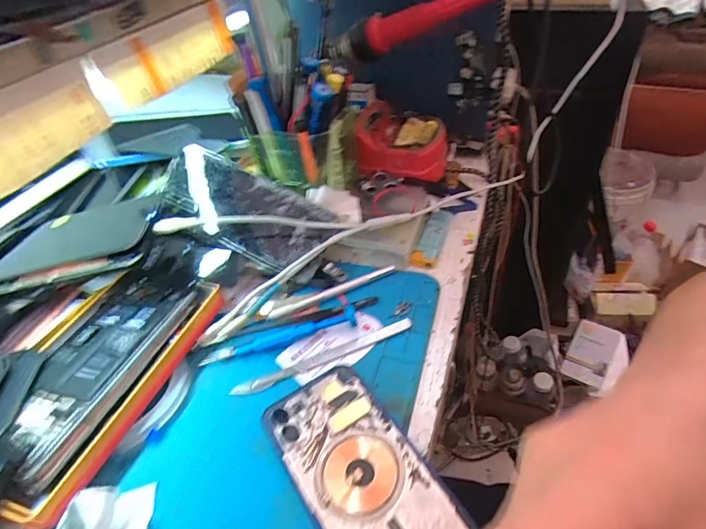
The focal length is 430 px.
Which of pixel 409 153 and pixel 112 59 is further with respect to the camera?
pixel 409 153

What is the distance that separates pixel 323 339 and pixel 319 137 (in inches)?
6.63

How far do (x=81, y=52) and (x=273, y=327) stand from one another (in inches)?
8.67

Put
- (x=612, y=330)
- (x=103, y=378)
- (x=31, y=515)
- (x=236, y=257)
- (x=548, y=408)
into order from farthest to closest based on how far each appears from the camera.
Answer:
(x=612, y=330) > (x=548, y=408) > (x=236, y=257) > (x=103, y=378) > (x=31, y=515)

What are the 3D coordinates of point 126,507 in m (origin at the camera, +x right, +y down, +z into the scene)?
(-0.128, 0.139, 0.257)

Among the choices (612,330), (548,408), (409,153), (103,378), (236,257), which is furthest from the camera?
(612,330)

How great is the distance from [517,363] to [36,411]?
99.0cm

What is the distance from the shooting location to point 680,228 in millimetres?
1909

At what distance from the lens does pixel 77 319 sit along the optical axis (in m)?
0.35

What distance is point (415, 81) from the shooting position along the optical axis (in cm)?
46.2

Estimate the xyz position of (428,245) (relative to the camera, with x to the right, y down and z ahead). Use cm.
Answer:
(7.0, -1.8, 39.6)

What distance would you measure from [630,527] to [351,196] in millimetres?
329

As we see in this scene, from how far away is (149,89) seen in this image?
0.34m

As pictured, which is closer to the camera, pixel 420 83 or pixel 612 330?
pixel 420 83

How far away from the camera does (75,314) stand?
0.36 m

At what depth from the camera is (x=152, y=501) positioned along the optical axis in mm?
259

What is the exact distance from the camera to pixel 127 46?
317 millimetres

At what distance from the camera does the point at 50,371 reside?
1.051 ft

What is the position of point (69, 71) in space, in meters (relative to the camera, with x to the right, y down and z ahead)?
(-0.176, -0.121, 0.285)

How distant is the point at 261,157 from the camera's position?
0.40 m

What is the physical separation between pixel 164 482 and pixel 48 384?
0.379 ft

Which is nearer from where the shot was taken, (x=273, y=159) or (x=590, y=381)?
(x=273, y=159)

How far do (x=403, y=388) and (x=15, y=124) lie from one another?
0.28 metres
